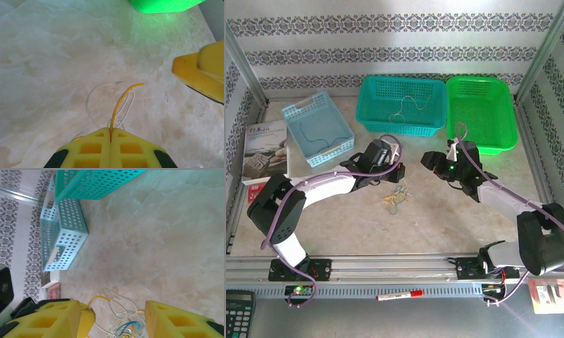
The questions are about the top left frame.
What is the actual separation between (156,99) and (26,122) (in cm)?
20.7

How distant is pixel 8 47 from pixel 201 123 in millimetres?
376

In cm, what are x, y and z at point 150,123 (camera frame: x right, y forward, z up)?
(7.0, 23.5, -6.5)

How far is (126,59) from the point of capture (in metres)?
0.242

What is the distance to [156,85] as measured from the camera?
262 mm

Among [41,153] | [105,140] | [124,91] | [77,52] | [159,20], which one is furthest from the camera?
[159,20]

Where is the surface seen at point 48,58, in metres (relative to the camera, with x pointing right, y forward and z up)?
(-0.080, 0.180, 0.035)

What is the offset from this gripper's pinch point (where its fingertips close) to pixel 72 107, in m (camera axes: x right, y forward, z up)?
(-0.050, 0.087, 0.005)

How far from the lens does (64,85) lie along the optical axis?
0.597 feet

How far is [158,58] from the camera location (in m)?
0.283

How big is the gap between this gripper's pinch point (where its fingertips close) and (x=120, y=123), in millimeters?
117

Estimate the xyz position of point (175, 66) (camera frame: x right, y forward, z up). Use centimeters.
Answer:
(6.3, 12.9, 1.8)

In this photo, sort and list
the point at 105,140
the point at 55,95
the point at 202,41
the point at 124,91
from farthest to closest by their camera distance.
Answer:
the point at 202,41 → the point at 124,91 → the point at 55,95 → the point at 105,140

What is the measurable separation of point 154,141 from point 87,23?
225 mm

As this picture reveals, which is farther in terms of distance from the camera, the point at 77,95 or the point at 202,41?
the point at 202,41

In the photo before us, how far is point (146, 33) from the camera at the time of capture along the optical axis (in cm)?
28.4

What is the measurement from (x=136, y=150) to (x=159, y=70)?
0.754 ft

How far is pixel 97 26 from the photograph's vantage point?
0.750ft

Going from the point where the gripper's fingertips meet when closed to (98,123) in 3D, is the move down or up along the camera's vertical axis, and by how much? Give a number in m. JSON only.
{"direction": "down", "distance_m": 0.020}

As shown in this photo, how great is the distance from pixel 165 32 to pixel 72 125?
0.286 m

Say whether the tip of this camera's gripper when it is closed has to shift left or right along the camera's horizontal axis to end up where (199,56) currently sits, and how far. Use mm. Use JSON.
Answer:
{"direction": "right", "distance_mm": 54}

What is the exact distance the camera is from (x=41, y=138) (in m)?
0.156

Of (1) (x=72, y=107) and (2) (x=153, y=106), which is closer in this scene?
(1) (x=72, y=107)

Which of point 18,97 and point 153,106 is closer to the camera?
point 18,97

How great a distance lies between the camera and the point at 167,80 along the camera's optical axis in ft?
0.919

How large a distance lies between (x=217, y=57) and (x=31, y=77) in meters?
0.179

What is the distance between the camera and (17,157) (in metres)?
0.142
